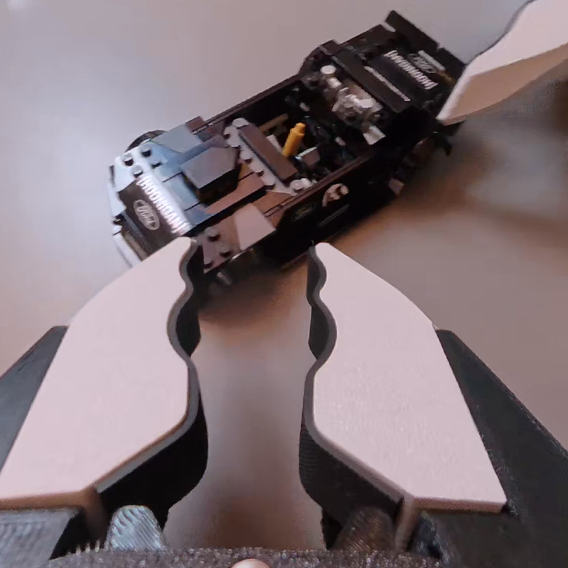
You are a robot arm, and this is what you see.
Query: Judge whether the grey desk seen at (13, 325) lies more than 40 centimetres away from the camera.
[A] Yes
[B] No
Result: [B]
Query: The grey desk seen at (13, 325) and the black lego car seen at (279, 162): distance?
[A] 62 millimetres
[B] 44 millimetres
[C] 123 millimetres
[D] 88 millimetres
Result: [C]
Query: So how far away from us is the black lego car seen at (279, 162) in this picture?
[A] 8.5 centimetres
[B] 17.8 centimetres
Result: [B]
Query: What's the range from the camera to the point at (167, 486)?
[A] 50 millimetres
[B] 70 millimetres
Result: [B]
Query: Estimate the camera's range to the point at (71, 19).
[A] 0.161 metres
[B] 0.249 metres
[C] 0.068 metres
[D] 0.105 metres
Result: [B]
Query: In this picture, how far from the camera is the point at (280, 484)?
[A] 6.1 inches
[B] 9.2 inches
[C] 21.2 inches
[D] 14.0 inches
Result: [A]
